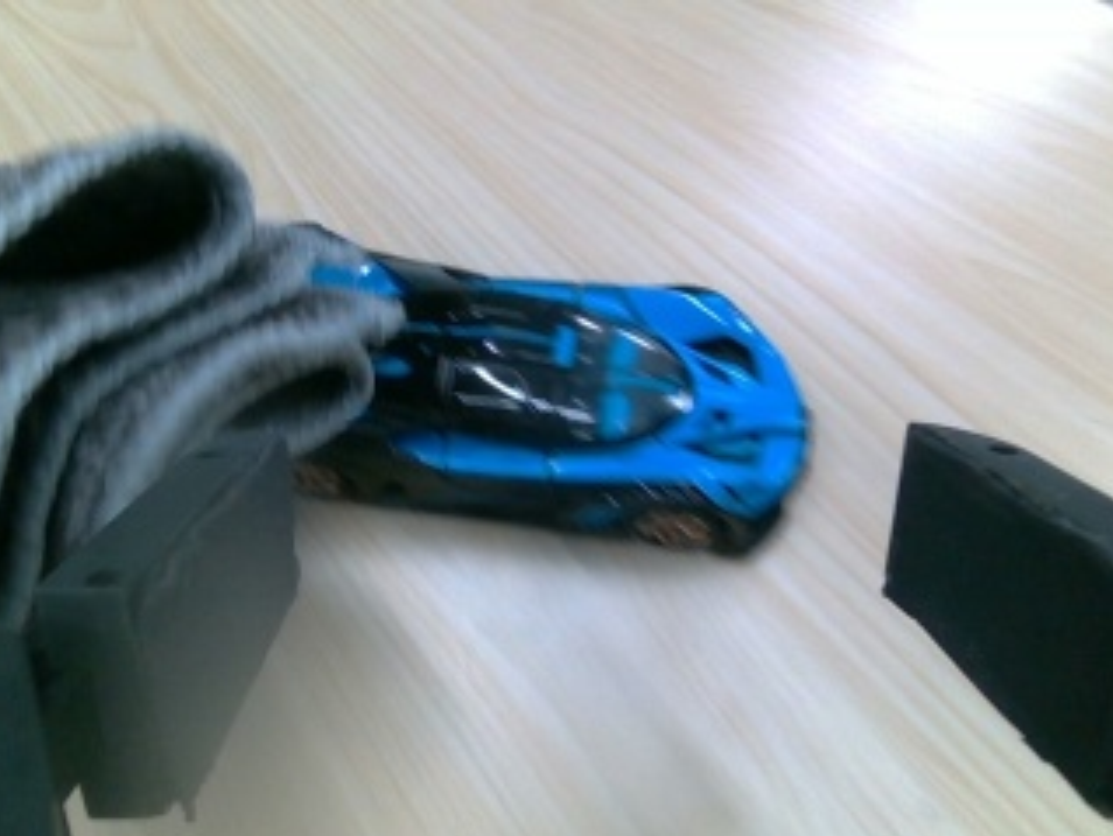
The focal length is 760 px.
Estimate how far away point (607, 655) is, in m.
0.172
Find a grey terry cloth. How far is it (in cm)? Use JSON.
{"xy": [54, 309], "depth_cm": 11.5}
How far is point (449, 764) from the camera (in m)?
0.161
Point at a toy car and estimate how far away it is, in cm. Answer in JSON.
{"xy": [589, 407], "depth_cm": 18.0}
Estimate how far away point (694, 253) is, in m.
0.244
